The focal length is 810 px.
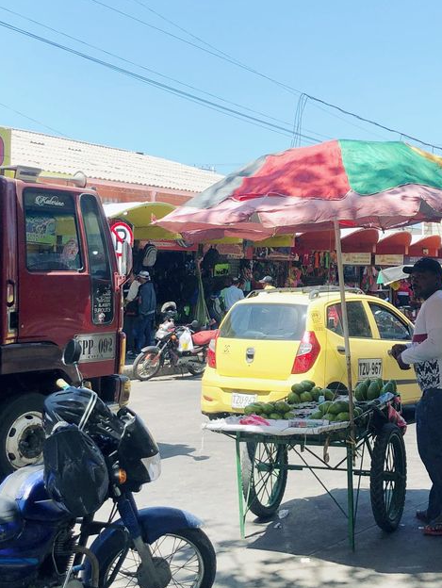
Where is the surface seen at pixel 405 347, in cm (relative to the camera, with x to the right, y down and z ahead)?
(132, 38, 579)

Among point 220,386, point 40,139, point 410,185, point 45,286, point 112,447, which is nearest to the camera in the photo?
point 112,447

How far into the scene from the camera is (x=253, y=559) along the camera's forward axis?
5229 mm

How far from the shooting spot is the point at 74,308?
7.16m

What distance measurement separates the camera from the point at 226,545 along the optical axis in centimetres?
548

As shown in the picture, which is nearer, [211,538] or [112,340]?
[211,538]

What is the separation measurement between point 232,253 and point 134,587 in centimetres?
1566

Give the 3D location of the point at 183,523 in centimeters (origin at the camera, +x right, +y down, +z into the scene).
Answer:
(-19, 114, 406)

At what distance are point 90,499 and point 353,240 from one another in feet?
67.9

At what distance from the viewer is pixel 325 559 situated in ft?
17.1

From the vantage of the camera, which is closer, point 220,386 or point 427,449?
point 427,449

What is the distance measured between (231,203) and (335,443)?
174 cm

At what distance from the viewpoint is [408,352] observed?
5.52 m

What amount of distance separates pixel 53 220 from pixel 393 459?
3499 millimetres

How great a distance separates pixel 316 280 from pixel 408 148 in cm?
1799

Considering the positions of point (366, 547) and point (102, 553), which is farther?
point (366, 547)

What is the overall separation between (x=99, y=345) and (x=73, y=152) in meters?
15.0

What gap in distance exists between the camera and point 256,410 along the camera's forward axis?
225 inches

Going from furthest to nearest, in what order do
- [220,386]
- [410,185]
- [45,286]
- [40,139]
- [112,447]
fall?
[40,139], [220,386], [45,286], [410,185], [112,447]

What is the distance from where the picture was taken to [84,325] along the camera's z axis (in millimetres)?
7261

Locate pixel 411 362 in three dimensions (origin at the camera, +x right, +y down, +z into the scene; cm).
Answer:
(130, 47, 557)

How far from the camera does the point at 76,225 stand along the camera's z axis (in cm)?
724

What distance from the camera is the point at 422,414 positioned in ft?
18.3
